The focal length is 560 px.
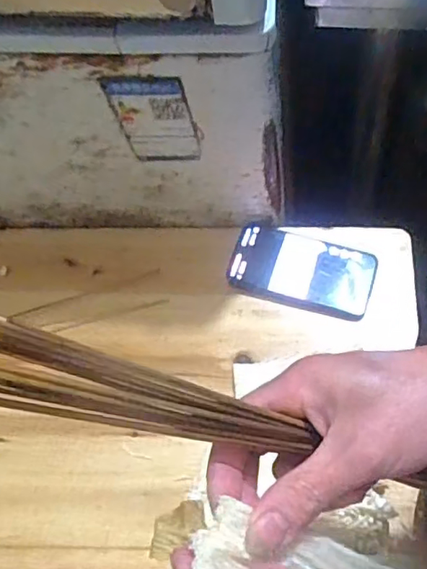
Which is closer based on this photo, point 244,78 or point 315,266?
point 244,78

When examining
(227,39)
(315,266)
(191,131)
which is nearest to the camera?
(227,39)

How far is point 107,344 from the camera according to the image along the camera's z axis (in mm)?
624

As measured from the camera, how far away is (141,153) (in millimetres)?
553

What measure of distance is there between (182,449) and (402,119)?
1.546 feet

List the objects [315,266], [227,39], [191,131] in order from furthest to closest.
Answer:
[315,266] → [191,131] → [227,39]

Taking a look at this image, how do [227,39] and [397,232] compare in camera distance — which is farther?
[397,232]

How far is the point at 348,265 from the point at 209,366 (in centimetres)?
18.6

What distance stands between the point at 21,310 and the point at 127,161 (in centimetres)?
21.2

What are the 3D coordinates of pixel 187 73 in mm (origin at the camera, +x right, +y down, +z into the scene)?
(-17, -167, 445)

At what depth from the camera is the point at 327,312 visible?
0.608m

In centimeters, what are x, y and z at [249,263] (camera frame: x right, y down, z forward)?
(4.5, -2.5, 63.3)

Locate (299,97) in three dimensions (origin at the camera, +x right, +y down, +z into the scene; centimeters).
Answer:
(10.6, -22.3, 65.3)

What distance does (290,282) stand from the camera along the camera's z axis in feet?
2.000

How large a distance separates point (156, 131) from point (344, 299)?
0.261 meters

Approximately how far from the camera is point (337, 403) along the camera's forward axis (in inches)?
10.80

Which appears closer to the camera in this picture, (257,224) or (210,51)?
(210,51)

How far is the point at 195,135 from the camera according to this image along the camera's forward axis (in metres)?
0.519

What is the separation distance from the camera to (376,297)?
59.5cm

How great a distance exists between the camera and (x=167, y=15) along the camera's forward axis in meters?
0.391

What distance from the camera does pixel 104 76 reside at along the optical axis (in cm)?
45.9

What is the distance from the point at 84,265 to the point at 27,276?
0.208ft

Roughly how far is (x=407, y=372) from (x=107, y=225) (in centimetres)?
49.2
